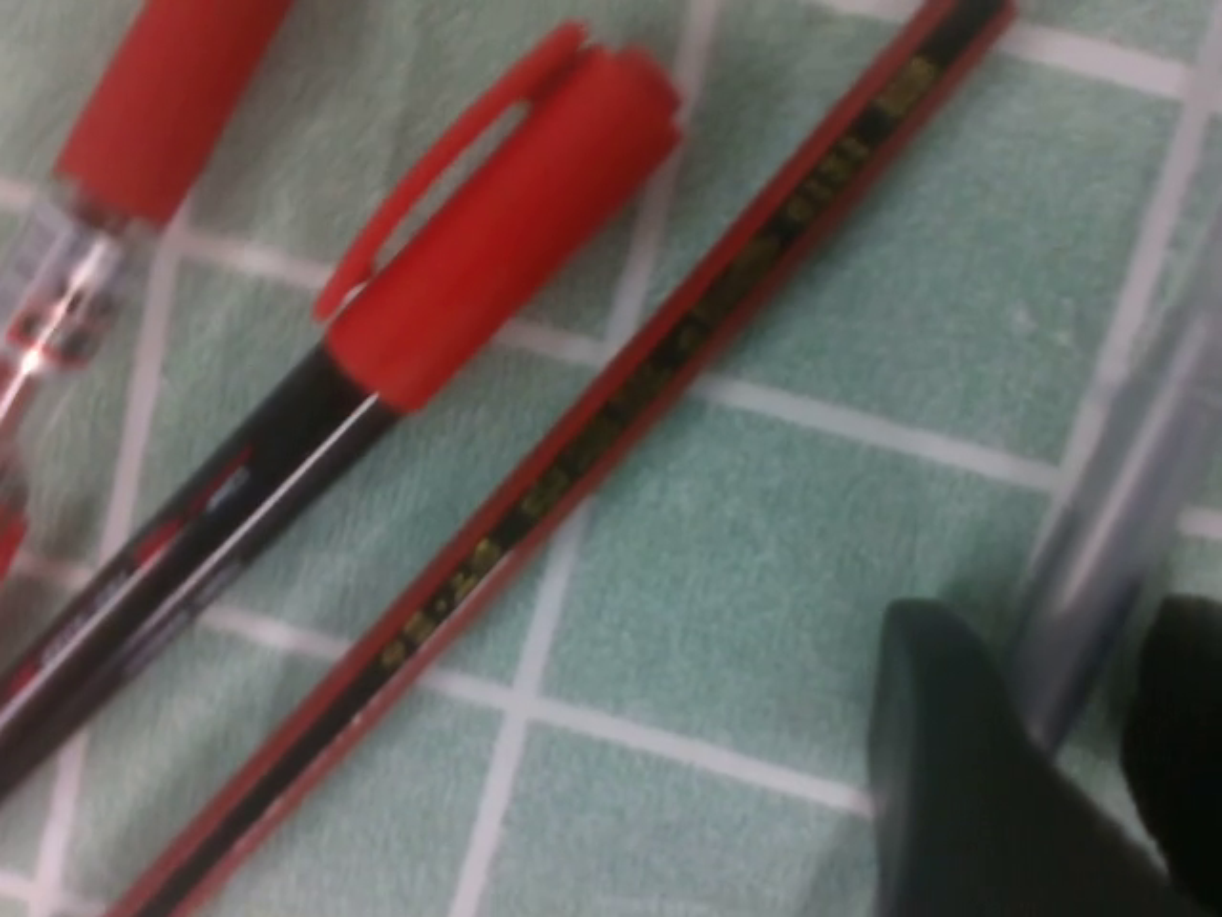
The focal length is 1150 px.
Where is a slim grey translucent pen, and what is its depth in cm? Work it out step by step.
Position in the image: (1114, 530)
Edge pixels: (1089, 459), (1183, 506)
Size in pixels = sqrt((1183 - 1089)**2 + (506 - 459)**2) = 105 px
Actual size ~ 1.0 cm
Depth = focal length * actual size / size in pixels = 1150 * 1.0 / 105 = 11.0 cm
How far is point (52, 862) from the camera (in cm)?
13.8
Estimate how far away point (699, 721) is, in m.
0.129
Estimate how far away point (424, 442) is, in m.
0.124
